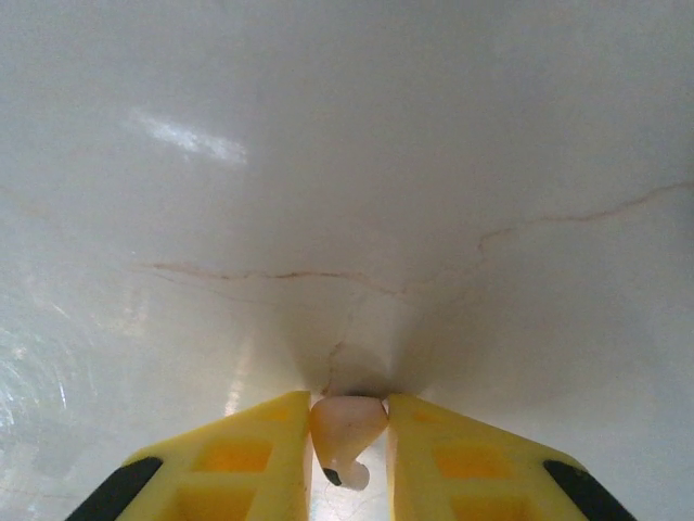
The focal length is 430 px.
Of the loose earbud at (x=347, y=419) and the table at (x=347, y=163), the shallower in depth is the table.
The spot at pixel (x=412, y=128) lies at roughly 53 mm from the camera.
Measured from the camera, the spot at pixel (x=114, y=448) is 124 mm away.
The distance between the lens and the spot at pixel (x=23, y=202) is 66 mm.
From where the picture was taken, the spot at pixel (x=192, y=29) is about 48 mm away.
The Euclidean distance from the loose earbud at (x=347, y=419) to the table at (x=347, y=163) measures 52 mm.
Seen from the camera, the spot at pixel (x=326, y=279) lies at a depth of 71 mm.
